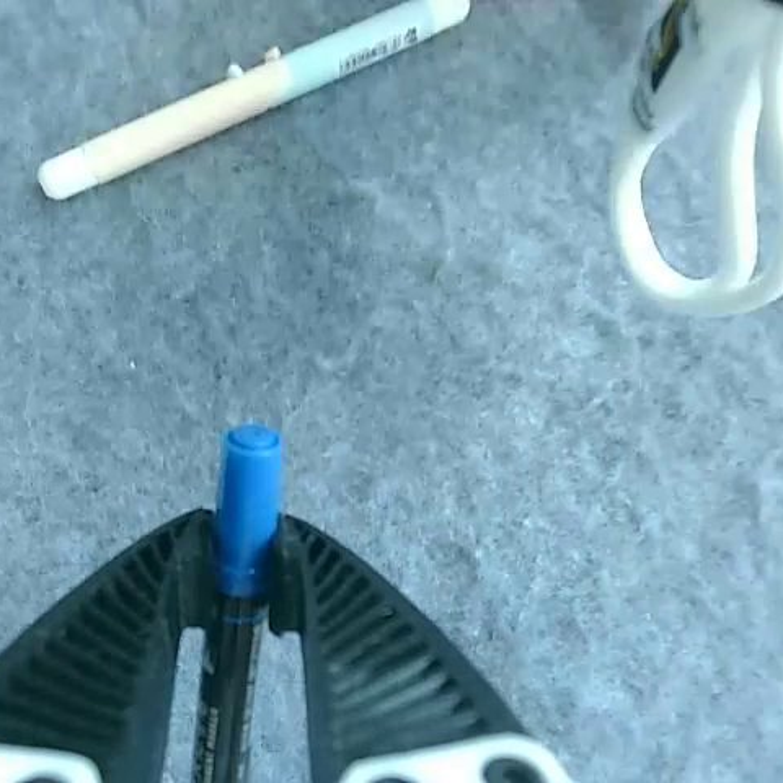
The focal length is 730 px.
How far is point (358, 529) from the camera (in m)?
0.206
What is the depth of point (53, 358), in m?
0.210
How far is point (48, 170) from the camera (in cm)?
21.0
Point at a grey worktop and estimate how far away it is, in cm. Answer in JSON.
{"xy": [446, 410], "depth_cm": 21.3}
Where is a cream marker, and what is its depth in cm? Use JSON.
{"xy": [252, 98], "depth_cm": 21.6}
